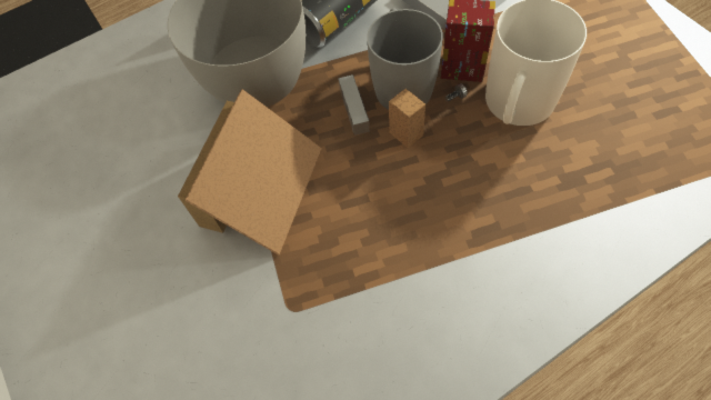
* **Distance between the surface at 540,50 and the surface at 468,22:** 111 millimetres
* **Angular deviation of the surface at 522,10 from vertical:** 0°
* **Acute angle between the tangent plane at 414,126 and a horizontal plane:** 90°
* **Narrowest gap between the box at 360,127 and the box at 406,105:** 25 millimetres
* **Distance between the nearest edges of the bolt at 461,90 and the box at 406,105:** 55 millimetres
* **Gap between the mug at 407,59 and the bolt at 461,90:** 17 millimetres
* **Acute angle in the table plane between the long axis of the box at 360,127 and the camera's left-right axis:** 75°
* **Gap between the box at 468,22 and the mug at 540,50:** 5 millimetres
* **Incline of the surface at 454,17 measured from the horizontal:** 1°
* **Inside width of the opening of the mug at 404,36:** 84 millimetres
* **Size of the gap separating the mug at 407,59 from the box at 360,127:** 20 millimetres
